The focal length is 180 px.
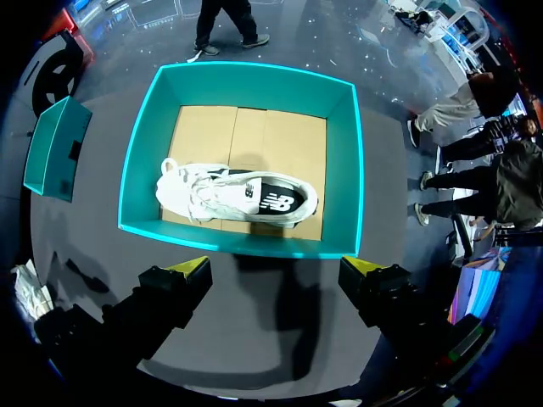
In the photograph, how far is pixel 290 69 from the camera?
10.04 inches

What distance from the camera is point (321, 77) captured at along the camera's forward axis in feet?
0.862

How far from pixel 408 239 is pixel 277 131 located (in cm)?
159.7

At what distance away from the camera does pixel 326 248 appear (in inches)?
10.85

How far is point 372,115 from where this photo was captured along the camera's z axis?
0.436 meters

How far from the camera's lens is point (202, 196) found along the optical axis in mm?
267

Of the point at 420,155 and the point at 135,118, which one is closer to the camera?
the point at 135,118

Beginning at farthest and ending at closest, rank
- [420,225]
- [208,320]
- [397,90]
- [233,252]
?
[397,90] → [420,225] → [208,320] → [233,252]

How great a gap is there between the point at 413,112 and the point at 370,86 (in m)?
0.680

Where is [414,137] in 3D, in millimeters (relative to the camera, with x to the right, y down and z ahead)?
(1458, -605, 1405)

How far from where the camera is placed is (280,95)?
0.327m

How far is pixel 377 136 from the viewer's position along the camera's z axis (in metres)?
0.429

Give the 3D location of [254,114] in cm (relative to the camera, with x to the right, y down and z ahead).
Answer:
(-4.8, -18.2, 37.7)

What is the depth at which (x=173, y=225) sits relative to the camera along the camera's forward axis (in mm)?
294

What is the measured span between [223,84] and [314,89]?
6.97 inches

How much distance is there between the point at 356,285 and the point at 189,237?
21.9 cm

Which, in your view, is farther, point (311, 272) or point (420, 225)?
point (420, 225)

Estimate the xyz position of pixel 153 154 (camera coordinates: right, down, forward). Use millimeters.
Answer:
(-236, -79, 286)

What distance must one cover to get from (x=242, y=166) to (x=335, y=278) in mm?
327

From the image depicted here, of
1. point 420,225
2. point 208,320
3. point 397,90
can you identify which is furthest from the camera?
point 397,90

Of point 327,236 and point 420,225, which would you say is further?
point 420,225

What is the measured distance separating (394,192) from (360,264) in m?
0.425

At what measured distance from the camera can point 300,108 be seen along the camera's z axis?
367mm
